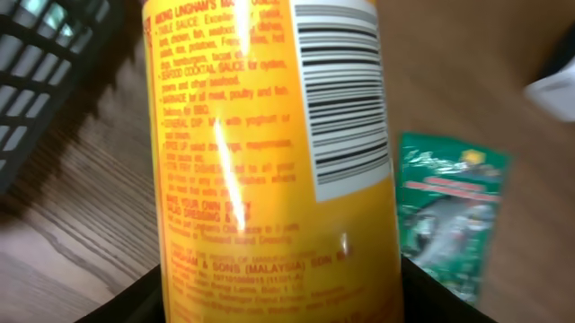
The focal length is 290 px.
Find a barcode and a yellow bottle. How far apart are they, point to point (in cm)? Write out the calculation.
Barcode: at (337, 99), depth ≈ 5.7 cm
Yellow bottle: at (260, 161), depth ≈ 5.3 cm
Gap in the image plane ≈ 1.9 cm
Depth gap = 5.7 − 5.3 = 0.4 cm
Straight-line distance = √(gap in the image plane² + depth gap²) = √(1.9² + 0.4²) = 1.9 cm
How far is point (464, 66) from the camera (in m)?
0.361
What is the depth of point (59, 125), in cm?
31.8
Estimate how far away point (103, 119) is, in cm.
32.2
